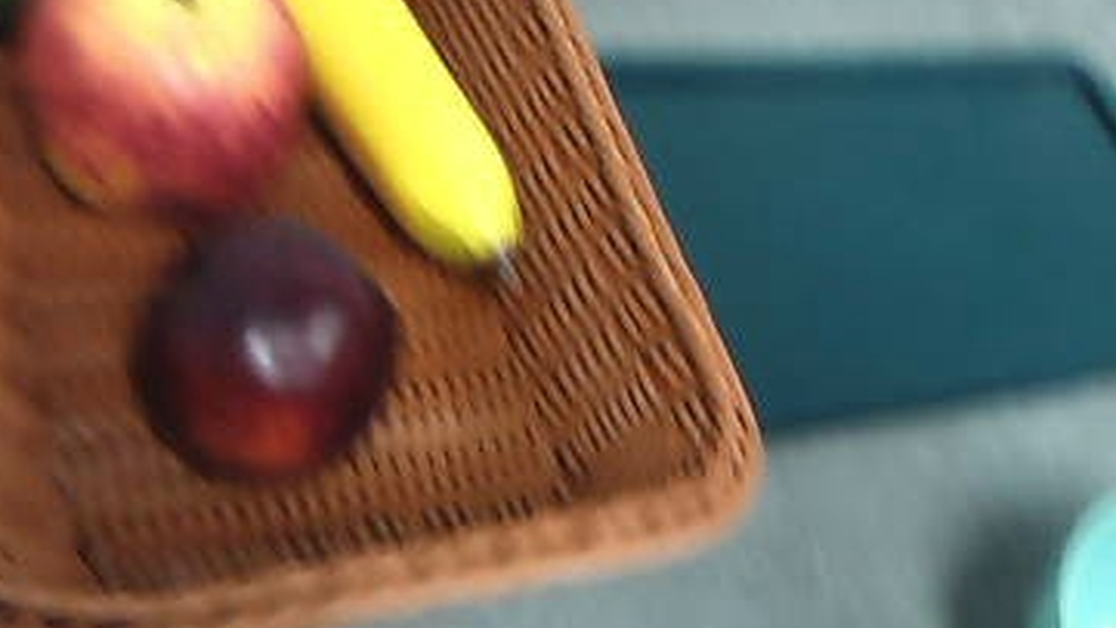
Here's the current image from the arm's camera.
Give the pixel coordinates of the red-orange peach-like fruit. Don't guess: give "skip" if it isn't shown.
column 168, row 60
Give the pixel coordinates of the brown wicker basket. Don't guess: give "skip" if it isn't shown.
column 626, row 301
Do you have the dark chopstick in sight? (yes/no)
No
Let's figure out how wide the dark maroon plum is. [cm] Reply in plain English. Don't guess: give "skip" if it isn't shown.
In reality, the dark maroon plum is 6 cm wide.
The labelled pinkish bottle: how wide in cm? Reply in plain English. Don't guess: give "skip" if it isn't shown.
skip
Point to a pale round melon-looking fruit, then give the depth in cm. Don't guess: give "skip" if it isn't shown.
skip
